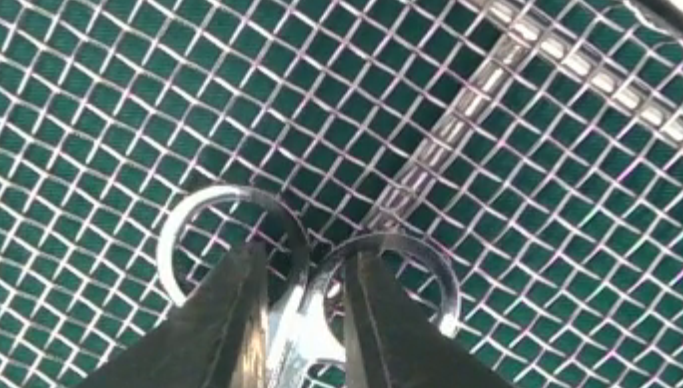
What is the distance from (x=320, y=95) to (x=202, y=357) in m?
0.06

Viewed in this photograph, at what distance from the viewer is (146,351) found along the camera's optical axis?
97 millimetres

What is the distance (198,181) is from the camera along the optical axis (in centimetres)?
14.7

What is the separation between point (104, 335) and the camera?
16.0 cm

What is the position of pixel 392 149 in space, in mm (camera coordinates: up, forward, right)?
(8, 143, 8)

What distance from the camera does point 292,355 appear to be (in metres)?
0.16

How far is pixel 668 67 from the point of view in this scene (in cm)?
13.6

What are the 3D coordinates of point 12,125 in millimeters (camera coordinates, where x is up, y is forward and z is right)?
(12, 144, -55)

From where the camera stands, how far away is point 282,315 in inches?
6.13

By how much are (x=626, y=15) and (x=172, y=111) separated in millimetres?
73

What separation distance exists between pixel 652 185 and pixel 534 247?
0.02 meters

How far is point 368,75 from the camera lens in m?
0.14

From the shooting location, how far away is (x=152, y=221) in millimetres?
150

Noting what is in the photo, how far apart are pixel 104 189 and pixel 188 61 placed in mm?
28

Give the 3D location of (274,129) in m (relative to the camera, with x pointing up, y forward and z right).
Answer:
(0.011, 0.143, -0.011)

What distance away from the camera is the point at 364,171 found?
14.5cm

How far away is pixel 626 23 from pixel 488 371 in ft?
0.22

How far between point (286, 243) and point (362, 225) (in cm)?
1.4
